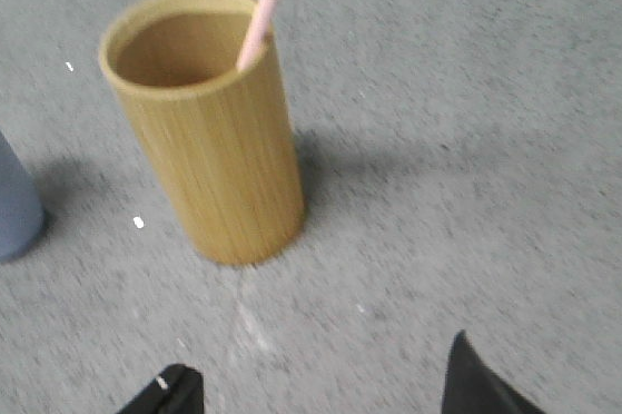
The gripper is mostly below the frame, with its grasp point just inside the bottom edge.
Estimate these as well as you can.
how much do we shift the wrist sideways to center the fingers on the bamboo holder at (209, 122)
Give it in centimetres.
left: 4.9 centimetres
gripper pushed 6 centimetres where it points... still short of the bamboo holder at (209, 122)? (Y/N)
Y
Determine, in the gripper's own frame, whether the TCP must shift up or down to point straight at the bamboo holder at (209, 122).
up
